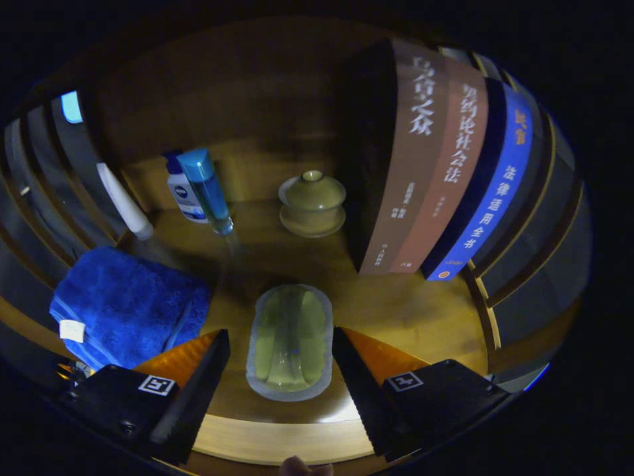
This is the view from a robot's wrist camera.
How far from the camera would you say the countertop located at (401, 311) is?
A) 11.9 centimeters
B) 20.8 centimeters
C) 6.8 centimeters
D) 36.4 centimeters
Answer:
B) 20.8 centimeters
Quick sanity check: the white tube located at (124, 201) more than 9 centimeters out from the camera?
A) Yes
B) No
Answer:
A) Yes
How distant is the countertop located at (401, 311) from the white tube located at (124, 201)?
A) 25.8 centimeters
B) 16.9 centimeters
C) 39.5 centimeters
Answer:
C) 39.5 centimeters
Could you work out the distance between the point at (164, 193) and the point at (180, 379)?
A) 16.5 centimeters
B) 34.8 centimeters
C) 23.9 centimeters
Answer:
B) 34.8 centimeters
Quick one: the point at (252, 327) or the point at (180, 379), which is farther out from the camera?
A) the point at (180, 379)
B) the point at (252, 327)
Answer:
B) the point at (252, 327)
